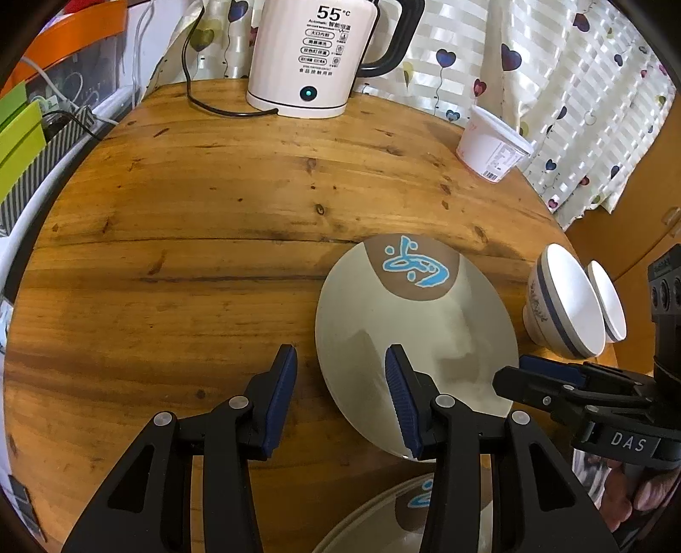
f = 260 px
In camera coordinates, the spot at (x=281, y=178) has a depth of 20.7cm.
For the spot at (x=311, y=486) versus the spot at (x=455, y=295), the deeper object is the spot at (x=455, y=295).
The distance from the camera to the spot at (x=415, y=104) is 45.4cm.
The scene depth at the spot at (x=383, y=265) is 16.7cm.
The spot at (x=296, y=426) lies at roughly 12.0cm from the camera.
The spot at (x=438, y=115) is at a depth of 49.5cm.
The segment joining the spot at (x=281, y=178) and the spot at (x=455, y=295) has a length of 16.9cm.
